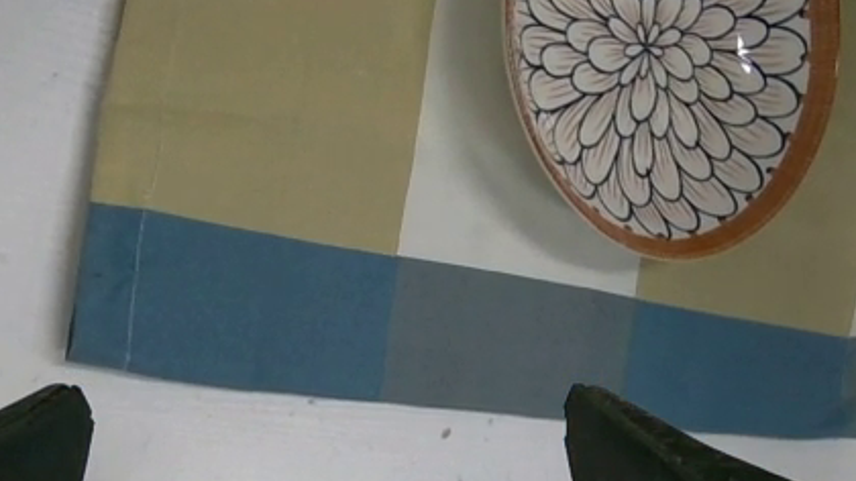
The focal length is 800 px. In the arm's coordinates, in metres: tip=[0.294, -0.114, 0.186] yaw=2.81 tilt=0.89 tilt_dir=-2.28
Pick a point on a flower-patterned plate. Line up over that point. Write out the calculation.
Flower-patterned plate: pixel (671, 31)
Going straight down, the gripper lands at: (155, 325)
Offset right in the image: about 0.250 m
Offset up in the image: about 0.135 m
Image right, in the arm's axes = (cos(yaw), sin(yaw)) = (cos(2.81), sin(2.81)) = (-0.946, 0.326)
Image up, in the arm's axes = (-sin(yaw), cos(yaw)) = (-0.326, -0.946)
Move = offset right * image right + offset up * image up = 0.250 * (-0.946, 0.326) + 0.135 * (-0.326, -0.946) = (-0.281, -0.046) m
New position = tip + move = (0.294, -0.114) + (-0.281, -0.046) = (0.013, -0.160) m
Distance to move = sqrt((-0.281)^2 + (-0.046)^2) = 0.285 m
Lined up before moving (within 0.02 m)? 0.285 >= 0.02, so no
